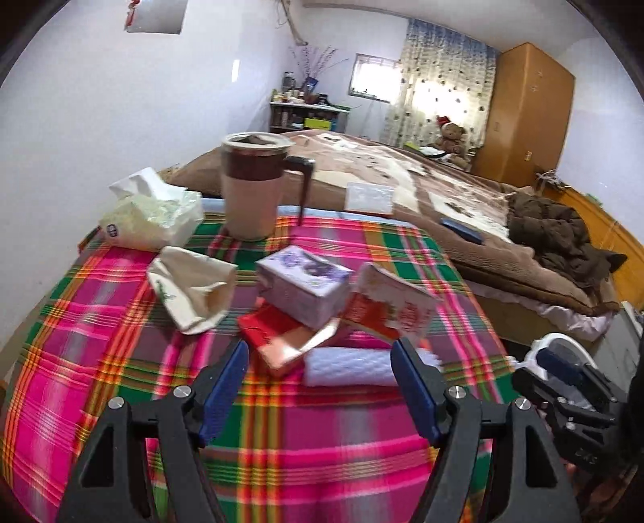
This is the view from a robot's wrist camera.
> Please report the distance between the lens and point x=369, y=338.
0.229 m
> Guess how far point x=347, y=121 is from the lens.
2.246 m
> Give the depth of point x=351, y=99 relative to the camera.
2.099 m
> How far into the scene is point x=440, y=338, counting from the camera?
0.237 m
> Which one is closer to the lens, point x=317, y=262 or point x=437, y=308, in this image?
Point x=437, y=308
